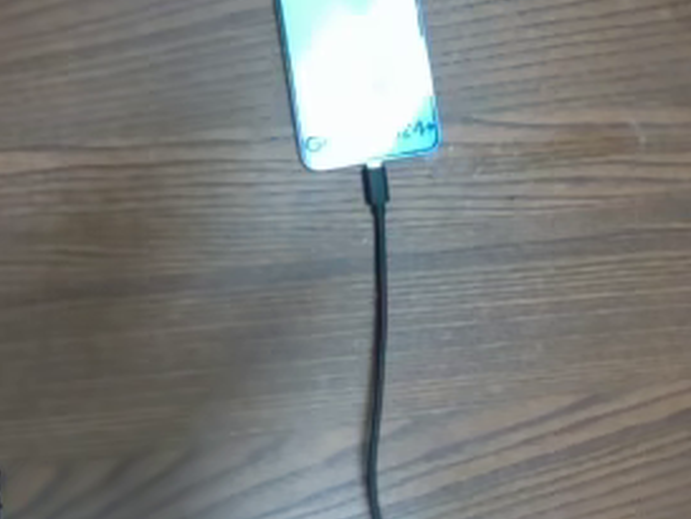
camera-to-pixel (143, 105) distance: 0.43 meters
pixel (626, 148) depth (from camera): 0.47 meters
pixel (87, 431) observed depth: 0.44 meters
pixel (143, 105) to pixel (669, 59) dist: 0.30 meters
camera-to-pixel (188, 472) distance: 0.45 meters
pixel (540, 56) ↔ pixel (145, 350) distance: 0.27 meters
